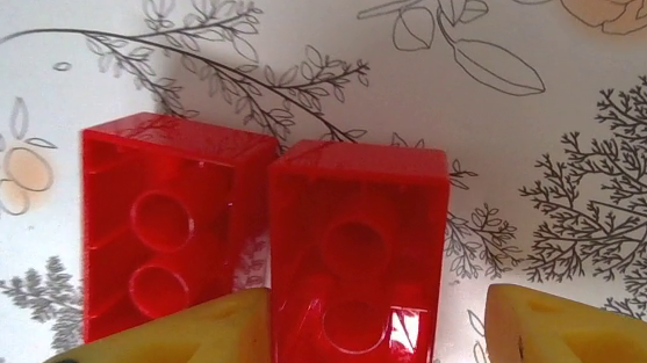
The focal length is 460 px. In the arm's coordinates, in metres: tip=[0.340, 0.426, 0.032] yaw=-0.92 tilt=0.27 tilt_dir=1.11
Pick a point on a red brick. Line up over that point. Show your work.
Red brick: at (354, 274)
Spot straight below the gripper: (380, 306)
Gap right in the image ≈ -0.004 m
Gap up in the image ≈ 0.011 m
Image right, in the arm's axes = (cos(yaw), sin(yaw)) = (cos(-0.92), sin(-0.92)) = (0.606, -0.796)
Image up, in the arm's axes = (-sin(yaw), cos(yaw)) = (0.796, 0.606)
Move = gap right * image right + gap up * image up = -0.004 * (0.606, -0.796) + 0.011 * (0.796, 0.606) = (0.006, 0.010) m
New position = tip + move = (0.340, 0.426) + (0.006, 0.010) = (0.346, 0.436) m
Length of the move = sqrt(0.006^2 + 0.010^2) = 0.012 m
Lined up already (within 0.02 m)? 0.012 < 0.02, so yes
